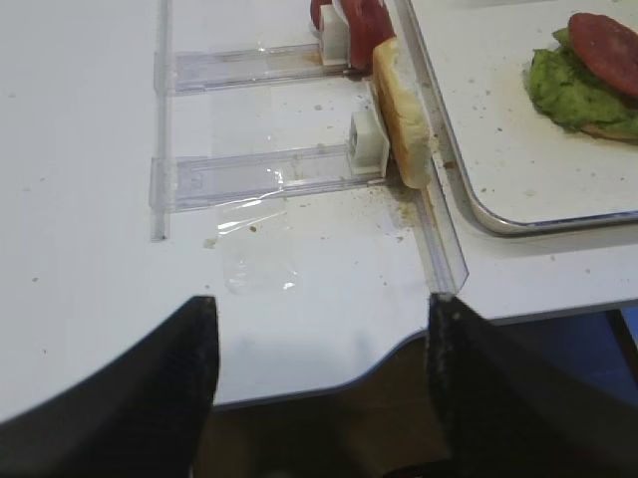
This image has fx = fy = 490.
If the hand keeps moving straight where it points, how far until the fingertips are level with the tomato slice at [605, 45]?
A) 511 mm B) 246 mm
B) 246 mm

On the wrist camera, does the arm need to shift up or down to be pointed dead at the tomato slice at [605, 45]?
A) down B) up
B) up

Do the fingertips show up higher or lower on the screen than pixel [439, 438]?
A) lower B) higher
B) higher

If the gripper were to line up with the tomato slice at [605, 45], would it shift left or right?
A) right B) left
A) right

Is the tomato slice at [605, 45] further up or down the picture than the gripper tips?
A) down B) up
B) up

